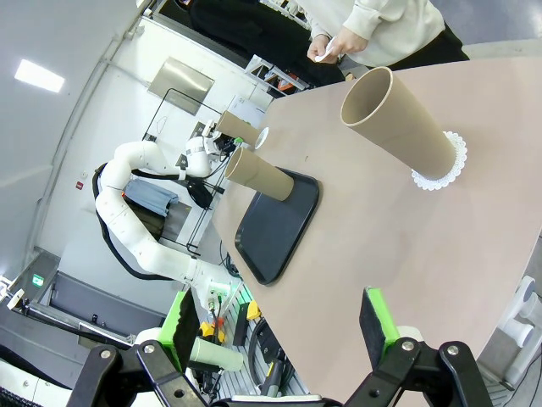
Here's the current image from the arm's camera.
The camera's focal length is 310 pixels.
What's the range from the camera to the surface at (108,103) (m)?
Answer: 3.807 m.
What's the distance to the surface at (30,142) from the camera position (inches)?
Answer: 102.5 in.
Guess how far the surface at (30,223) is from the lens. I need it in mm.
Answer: 3424 mm.
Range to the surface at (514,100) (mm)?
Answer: 300 mm.
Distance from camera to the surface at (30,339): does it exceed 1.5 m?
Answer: Yep.
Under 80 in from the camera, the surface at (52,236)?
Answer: Nope.
